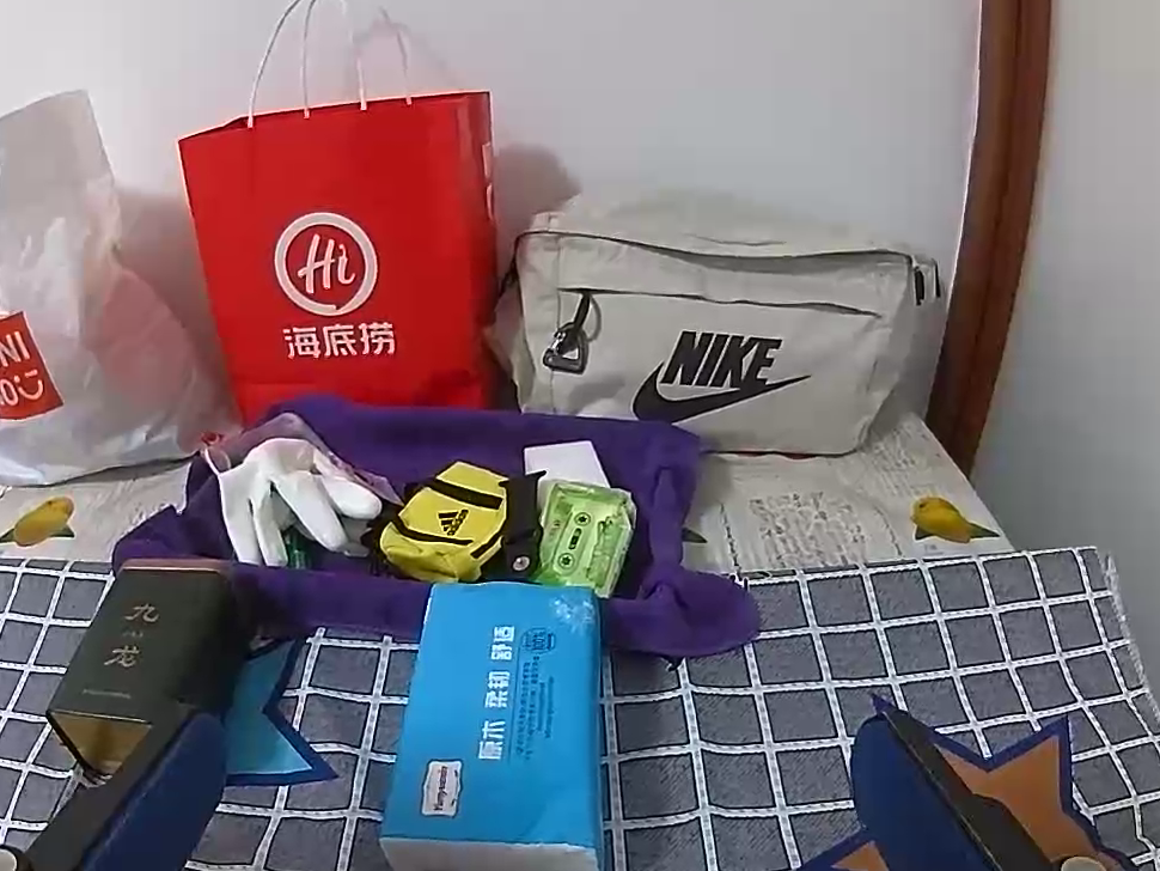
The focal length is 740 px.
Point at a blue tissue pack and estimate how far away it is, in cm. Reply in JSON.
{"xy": [494, 812], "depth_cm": 27.6}
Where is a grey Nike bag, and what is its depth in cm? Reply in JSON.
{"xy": [746, 326], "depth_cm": 54.4}
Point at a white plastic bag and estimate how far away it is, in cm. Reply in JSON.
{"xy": [75, 370], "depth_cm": 49.4}
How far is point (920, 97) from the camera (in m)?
0.575
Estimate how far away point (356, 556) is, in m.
0.488
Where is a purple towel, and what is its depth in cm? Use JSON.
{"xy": [679, 613], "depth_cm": 40.6}
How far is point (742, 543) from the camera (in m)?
0.500
